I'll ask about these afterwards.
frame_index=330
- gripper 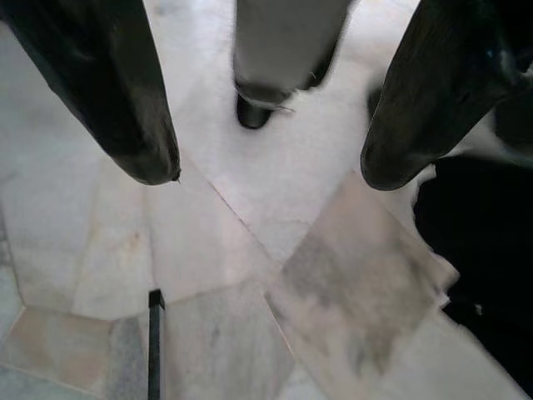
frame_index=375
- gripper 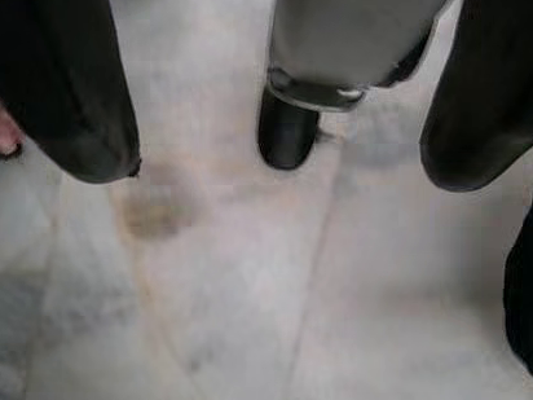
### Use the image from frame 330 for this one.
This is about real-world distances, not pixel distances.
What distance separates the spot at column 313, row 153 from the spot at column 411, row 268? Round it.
28 cm

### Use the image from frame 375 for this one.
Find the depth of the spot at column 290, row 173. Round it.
62 cm

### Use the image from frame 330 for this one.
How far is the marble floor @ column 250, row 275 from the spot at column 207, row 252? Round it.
9 cm

